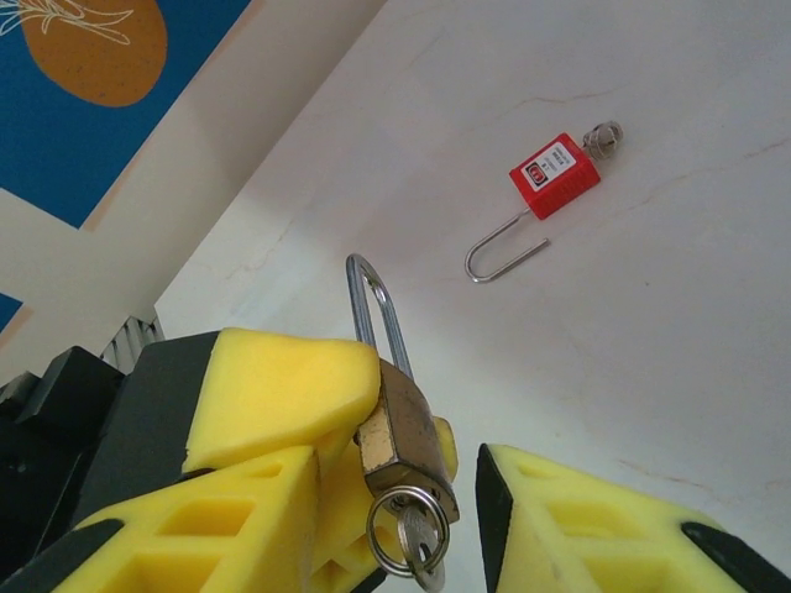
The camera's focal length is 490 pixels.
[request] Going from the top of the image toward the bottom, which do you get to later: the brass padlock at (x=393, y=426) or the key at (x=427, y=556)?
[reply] the key
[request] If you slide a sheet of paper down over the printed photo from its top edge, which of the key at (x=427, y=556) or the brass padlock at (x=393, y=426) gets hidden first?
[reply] the brass padlock
